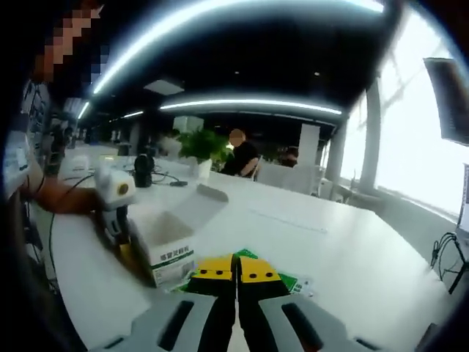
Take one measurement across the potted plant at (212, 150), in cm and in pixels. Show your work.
Physical size ≈ 25.3 cm
Edge pixels: (187, 157), (227, 147)
Size in pixels = √((227 − 187)² + (157 − 147)²) = 41 px
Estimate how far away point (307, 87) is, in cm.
270.3
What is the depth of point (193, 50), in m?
1.952
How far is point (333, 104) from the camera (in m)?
3.019
